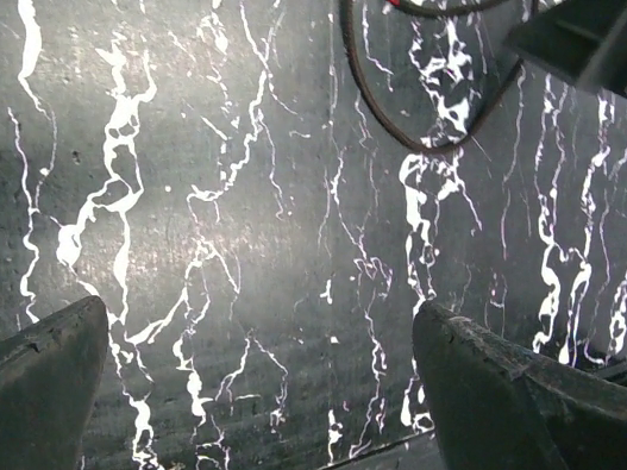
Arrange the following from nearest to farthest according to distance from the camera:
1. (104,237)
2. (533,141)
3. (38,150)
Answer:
(38,150), (104,237), (533,141)

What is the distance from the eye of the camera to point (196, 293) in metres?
0.290

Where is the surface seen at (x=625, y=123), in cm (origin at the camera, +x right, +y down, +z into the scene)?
(26.1, -9.4, 45.5)

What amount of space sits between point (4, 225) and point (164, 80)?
10.6 centimetres

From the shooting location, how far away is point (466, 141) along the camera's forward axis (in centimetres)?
36.6

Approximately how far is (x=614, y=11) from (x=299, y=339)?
0.818 ft

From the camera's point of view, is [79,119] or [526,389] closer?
[526,389]

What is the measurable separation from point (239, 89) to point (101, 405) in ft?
0.623

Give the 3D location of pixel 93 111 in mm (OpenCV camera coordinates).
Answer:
(-108, -61, 244)

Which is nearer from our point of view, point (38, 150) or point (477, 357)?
point (477, 357)

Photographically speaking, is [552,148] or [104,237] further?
[552,148]

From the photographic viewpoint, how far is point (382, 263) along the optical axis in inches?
13.95

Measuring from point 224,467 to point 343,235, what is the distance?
0.167 m

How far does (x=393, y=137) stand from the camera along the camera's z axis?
0.338 m

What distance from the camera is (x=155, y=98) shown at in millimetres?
257

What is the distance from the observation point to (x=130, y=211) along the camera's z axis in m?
0.262

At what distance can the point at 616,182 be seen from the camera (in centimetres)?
46.7

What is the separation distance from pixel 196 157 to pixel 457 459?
0.207m

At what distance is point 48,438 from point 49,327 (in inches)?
0.91

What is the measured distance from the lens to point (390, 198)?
1.135 ft

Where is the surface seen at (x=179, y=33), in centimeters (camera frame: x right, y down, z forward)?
(-6.9, -10.2, 25.7)

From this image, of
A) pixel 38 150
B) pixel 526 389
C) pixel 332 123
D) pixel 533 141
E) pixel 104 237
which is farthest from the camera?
pixel 533 141

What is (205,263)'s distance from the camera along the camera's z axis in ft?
0.948
